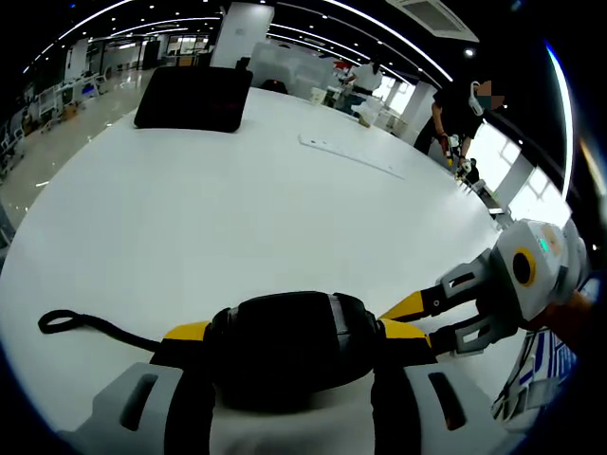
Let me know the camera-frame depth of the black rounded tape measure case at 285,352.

The z-distance from the camera to the black rounded tape measure case at 285,352 is 0.063 meters.

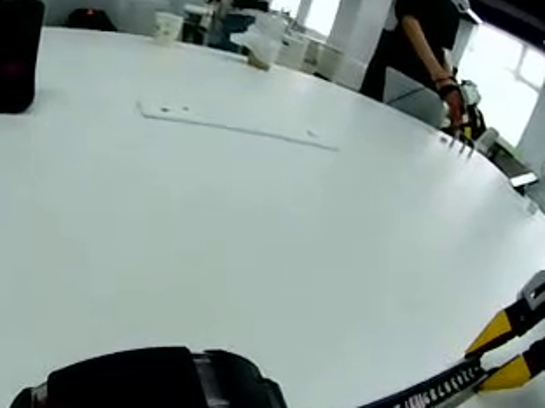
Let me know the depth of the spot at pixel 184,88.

The z-distance from the camera to the spot at pixel 184,88 is 0.560 meters.

